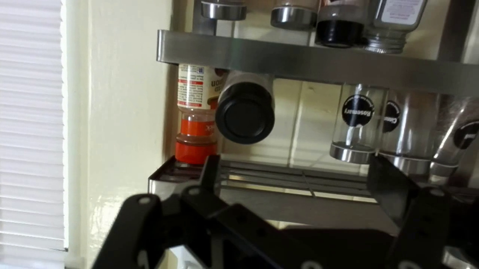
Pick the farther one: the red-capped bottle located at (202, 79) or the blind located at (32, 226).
the blind
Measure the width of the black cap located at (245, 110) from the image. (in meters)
roughly 0.042 m
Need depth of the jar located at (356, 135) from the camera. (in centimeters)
roughly 26.8 cm
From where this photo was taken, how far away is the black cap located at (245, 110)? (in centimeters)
roughly 19.4 cm
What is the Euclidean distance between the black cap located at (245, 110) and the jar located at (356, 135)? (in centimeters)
roughly 13.4 cm
